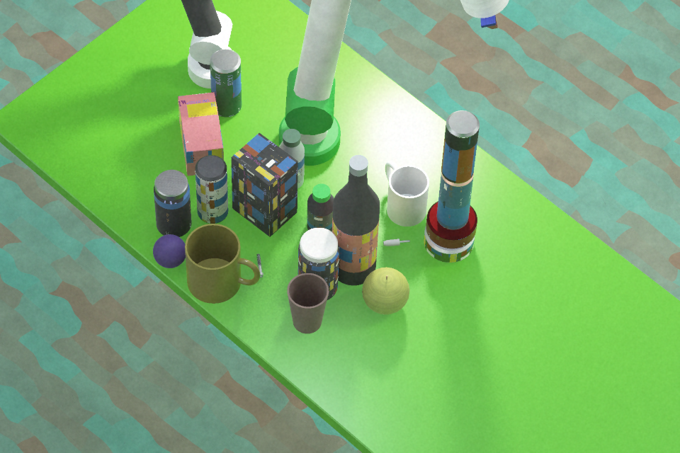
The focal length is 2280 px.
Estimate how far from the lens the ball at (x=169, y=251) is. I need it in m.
About 3.79 meters

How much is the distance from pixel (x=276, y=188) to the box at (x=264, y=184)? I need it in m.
About 0.03 meters

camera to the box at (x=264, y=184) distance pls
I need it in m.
About 3.75 meters

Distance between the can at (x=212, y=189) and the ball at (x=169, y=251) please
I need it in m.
About 0.13 meters

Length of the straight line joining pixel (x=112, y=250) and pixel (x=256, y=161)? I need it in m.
About 1.02 meters

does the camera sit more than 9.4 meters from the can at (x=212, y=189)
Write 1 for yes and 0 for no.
0

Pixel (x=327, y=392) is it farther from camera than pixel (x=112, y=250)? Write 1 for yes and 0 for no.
0

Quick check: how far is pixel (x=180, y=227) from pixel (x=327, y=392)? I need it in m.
About 0.39 meters

